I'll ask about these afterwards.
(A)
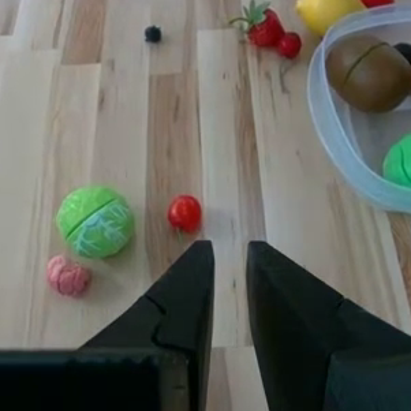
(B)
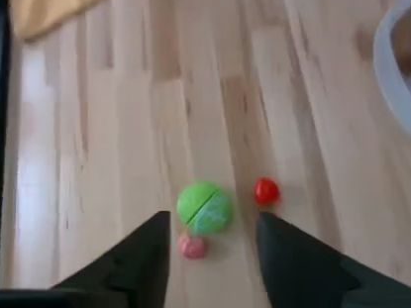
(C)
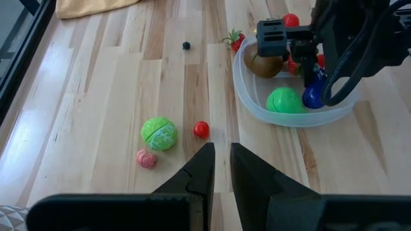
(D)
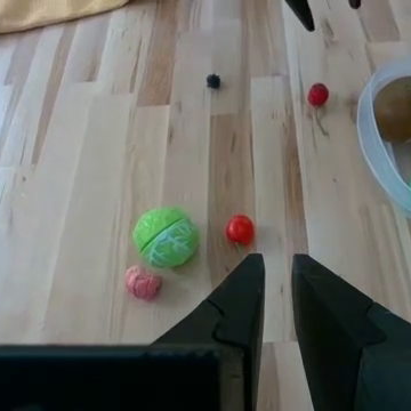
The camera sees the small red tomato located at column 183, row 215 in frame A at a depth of 31.1cm.
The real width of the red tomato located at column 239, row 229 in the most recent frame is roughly 2.2cm.
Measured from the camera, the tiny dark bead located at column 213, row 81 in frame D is 39.3cm away.
